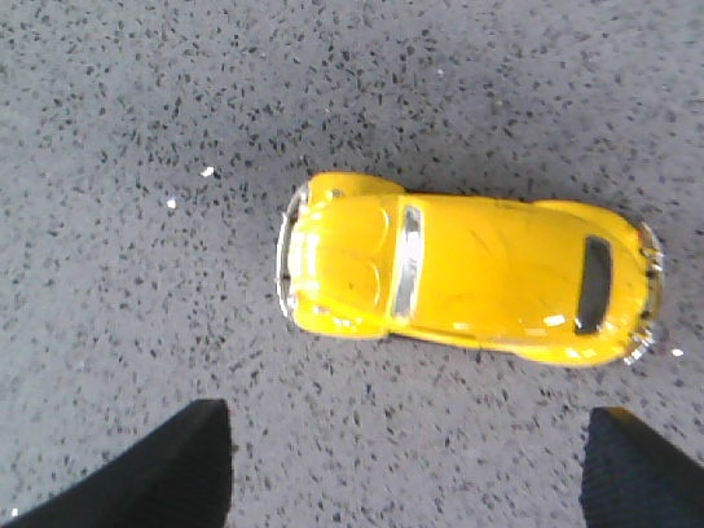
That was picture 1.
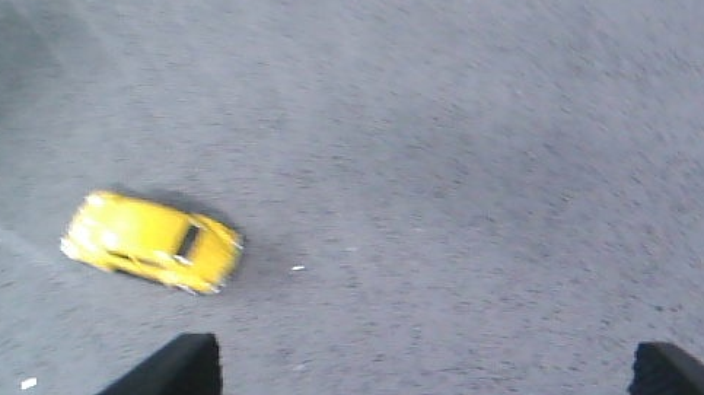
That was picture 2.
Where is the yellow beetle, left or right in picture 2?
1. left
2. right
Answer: 1.
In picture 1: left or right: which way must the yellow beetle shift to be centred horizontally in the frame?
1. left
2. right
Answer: 1.
